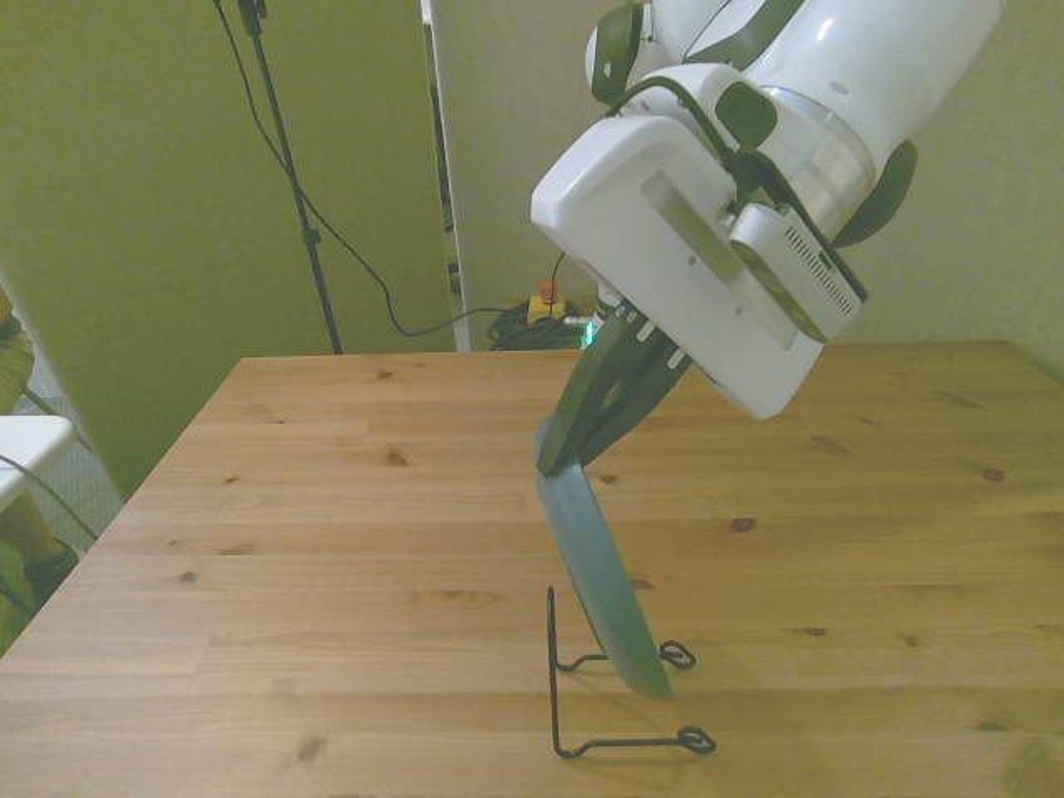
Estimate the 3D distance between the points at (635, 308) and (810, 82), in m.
0.13
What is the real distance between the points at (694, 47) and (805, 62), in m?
0.11
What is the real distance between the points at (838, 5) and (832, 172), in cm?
8.3
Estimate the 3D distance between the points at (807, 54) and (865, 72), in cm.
3.0
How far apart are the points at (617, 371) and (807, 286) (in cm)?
12.1
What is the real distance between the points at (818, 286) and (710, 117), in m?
0.15
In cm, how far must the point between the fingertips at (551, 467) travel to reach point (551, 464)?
1.5
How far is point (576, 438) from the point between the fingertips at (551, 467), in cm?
2.7
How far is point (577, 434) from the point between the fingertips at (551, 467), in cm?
2.8
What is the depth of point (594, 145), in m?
0.30
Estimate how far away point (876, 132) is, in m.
0.31
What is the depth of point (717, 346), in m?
0.35
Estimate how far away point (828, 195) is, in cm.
31.2
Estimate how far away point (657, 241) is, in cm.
31.6
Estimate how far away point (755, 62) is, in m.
0.35
